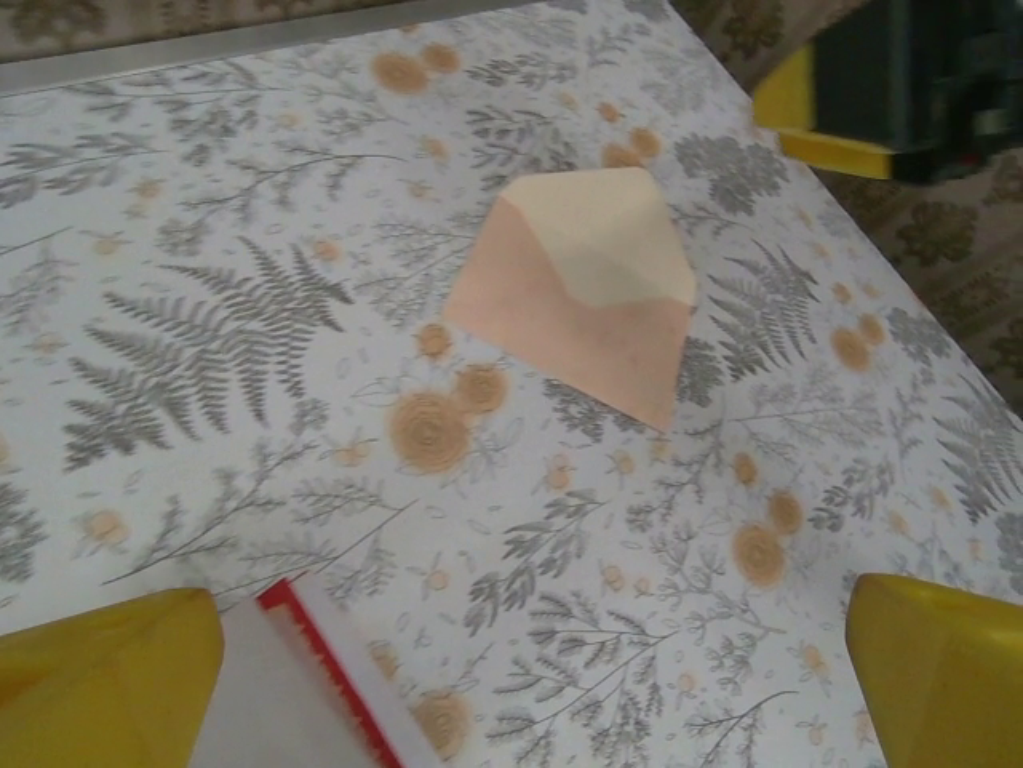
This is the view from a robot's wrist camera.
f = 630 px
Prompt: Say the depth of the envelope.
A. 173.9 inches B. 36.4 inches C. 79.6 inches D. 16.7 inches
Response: D

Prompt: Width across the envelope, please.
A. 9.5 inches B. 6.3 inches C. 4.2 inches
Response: B

